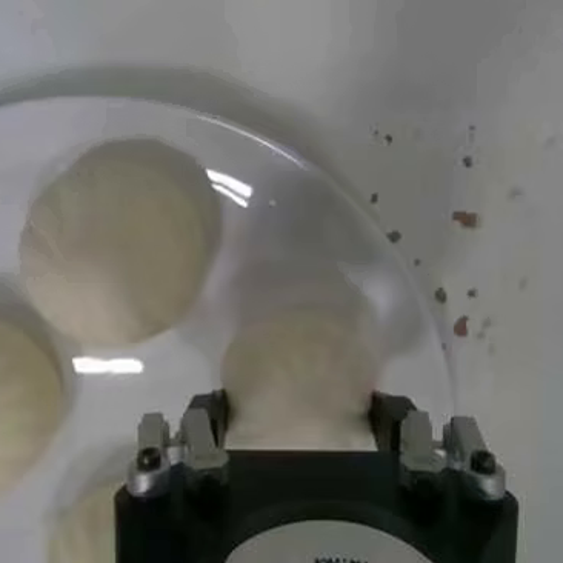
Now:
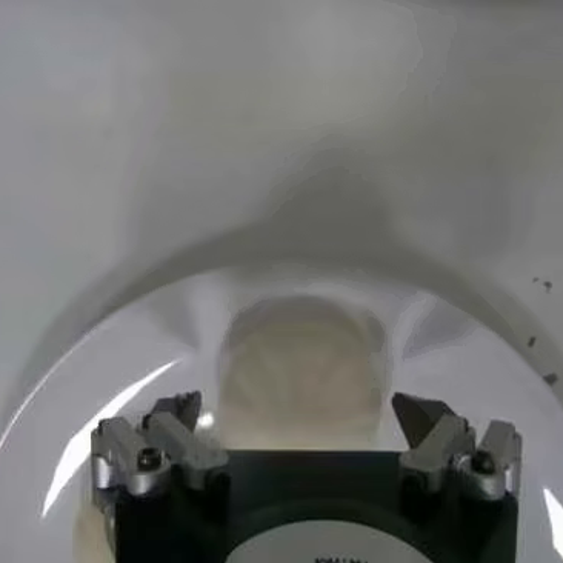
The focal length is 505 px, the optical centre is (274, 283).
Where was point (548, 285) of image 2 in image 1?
[389, 139]
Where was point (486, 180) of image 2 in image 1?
[323, 28]
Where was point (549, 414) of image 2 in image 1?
[386, 266]
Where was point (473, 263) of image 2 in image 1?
[311, 117]
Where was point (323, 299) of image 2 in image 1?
[142, 147]
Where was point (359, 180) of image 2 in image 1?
[185, 25]
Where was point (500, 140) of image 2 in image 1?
out of view
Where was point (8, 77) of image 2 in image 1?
out of view
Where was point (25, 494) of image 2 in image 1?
out of view
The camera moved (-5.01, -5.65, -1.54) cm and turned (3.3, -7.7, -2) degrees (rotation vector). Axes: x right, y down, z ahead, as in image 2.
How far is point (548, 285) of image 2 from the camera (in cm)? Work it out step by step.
Same point in image 1: (389, 139)
Lens distortion: small
Without the rotation = (389, 139) rotated by (-3.3, 7.7, 2) degrees = (465, 170)
Disparity in y = 170 - 285 = -115 px
Pixels from centre = 170 - 283 = -113 px
Depth = (focal length * move down - pixels from centre * move ahead) / disparity = (505 * (-5.65) - (-113) * (-1.54)) / (-115) = (-2853.25 - 174.02) / (-115) = -3027.27 / (-115) = 26.3 cm
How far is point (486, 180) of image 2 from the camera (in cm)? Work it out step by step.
Same point in image 1: (323, 28)
Lens distortion: small
Without the rotation = (323, 28) rotated by (-3.3, 7.7, 2) degrees = (399, 61)
Disparity in y = 61 - 180 = -119 px
Pixels from centre = 61 - 283 = -222 px
Depth = (focal length * move down - pixels from centre * move ahead) / disparity = (505 * (-5.65) - (-222) * (-1.54)) / (-119) = (-2853.25 - 341.88) / (-119) = -3195.13 / (-119) = 26.8 cm
